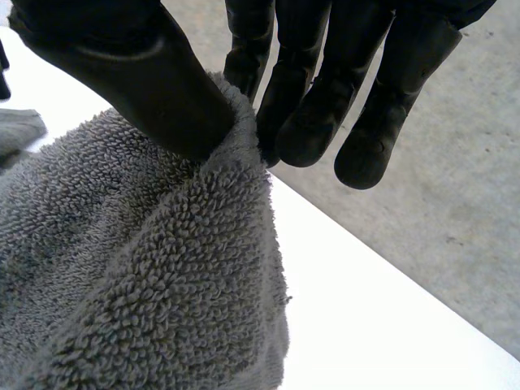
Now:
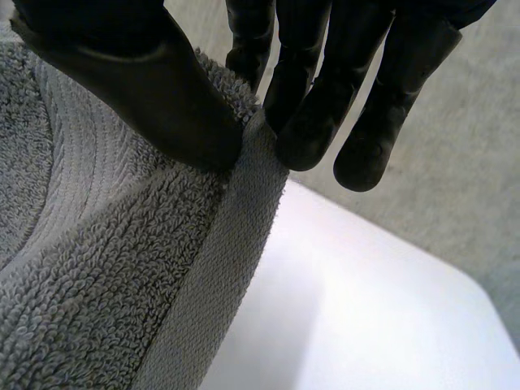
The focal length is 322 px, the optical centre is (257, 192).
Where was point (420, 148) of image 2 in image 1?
[486, 225]
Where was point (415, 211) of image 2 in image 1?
[471, 286]
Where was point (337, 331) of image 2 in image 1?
out of view
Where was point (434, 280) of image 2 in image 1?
[486, 365]
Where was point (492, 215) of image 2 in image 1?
out of view
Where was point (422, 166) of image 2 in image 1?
[485, 243]
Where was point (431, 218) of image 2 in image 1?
[488, 296]
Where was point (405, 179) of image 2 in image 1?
[465, 253]
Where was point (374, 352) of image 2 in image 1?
out of view
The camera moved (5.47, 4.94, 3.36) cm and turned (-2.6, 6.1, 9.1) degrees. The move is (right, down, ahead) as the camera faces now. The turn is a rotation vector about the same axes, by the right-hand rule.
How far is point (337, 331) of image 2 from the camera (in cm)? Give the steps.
Match in image 1: out of view, so can't triangulate
Estimated depth ≈ 33.2 cm
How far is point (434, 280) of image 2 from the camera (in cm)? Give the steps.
Match in image 1: (486, 365)
Lens distortion: small
Without the rotation = (486, 365) rotated by (2.6, -6.1, -9.1) degrees = (455, 304)
Parallax in y = 304 − 280 = 24 px
Pixels from centre = 304 − 192 = 112 px
Depth = (focal length × move down − pixels from centre × move ahead) / parallax = (322 × 4.94 − 112 × 3.36) / 24 = (1590.68 − 376.32) / 24 = 1214.36 / 24 = 50.6 cm
